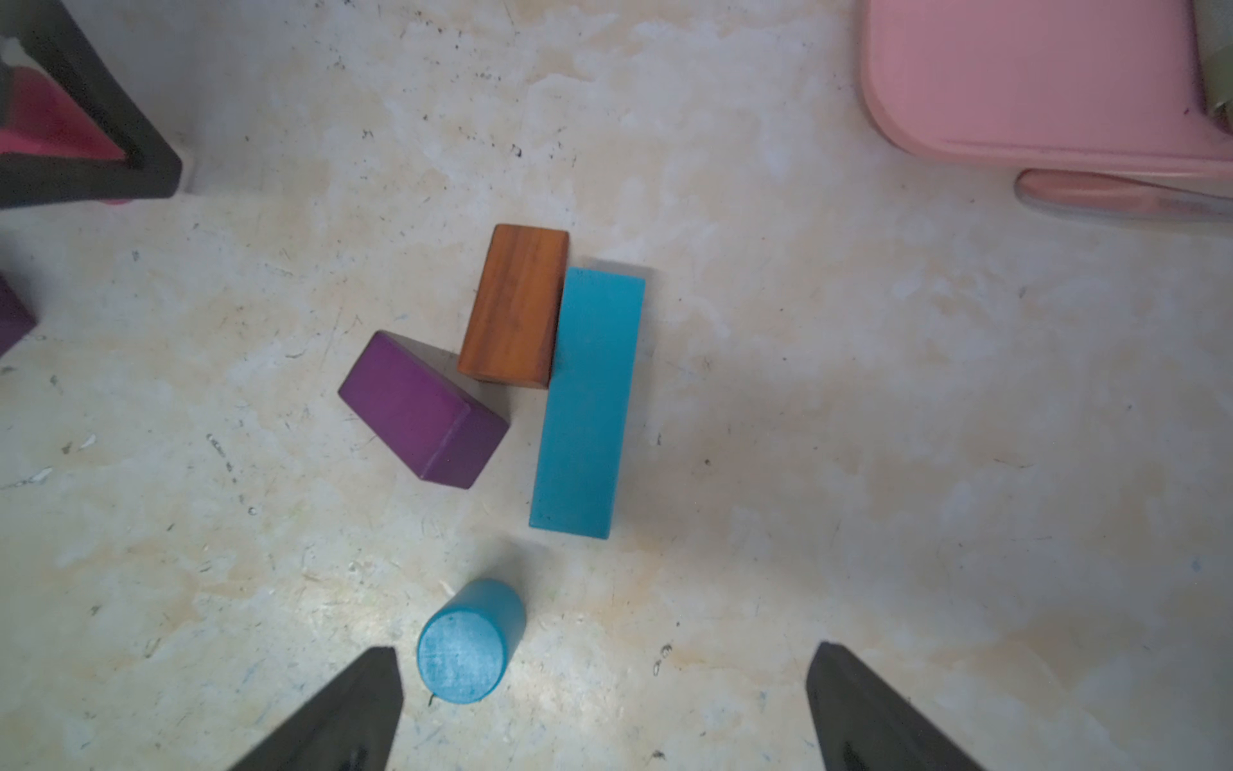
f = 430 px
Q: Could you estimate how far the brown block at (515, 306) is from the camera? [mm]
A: It's 156 millimeters away.
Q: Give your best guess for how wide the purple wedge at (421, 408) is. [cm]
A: About 3 centimeters.
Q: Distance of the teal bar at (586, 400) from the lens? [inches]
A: That's 6 inches.
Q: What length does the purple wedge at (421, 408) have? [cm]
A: Probably 6 centimeters.
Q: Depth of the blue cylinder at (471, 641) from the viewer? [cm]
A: Maybe 14 centimeters.
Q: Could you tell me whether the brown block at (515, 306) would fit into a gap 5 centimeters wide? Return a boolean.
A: true
